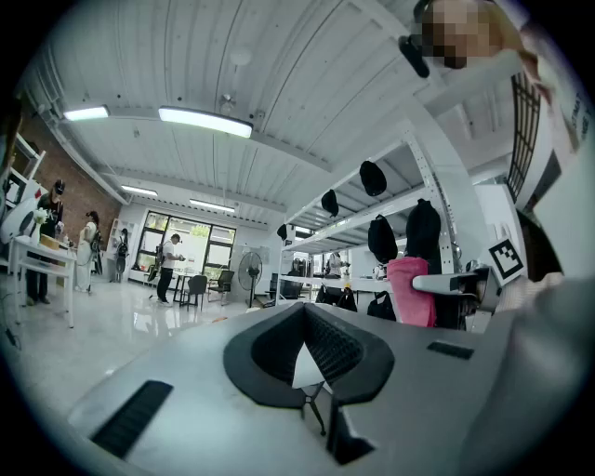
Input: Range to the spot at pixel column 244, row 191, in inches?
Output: I'd say 116.8 in.
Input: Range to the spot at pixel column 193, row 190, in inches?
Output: I'd say 100.1 in.
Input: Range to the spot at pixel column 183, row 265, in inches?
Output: I'd say 134.1 in.
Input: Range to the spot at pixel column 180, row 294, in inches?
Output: I'd say 89.0 in.
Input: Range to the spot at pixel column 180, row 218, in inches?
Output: I'd say 142.3 in.
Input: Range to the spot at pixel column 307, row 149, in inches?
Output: I'd say 72.5 in.
